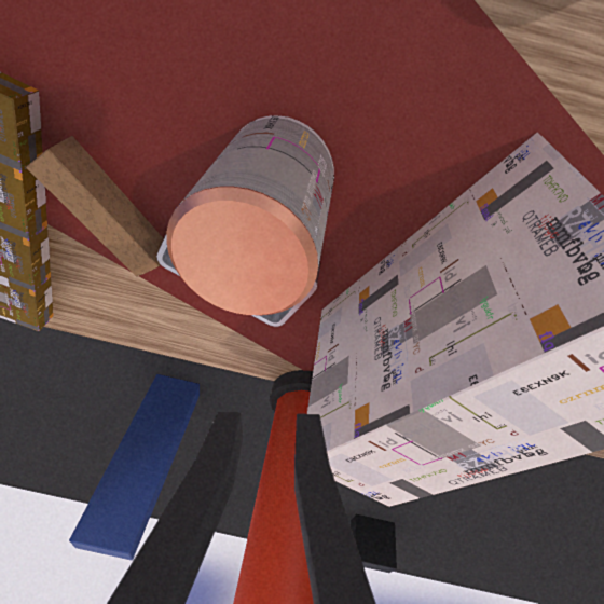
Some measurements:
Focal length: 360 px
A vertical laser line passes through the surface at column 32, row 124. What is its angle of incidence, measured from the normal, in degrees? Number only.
90

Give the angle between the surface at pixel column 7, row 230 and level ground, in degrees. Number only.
0

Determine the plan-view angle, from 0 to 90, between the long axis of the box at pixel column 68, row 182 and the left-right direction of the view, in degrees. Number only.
60

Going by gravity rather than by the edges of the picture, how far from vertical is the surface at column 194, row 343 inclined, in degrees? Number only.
90

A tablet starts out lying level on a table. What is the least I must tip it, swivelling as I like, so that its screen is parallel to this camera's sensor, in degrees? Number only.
43

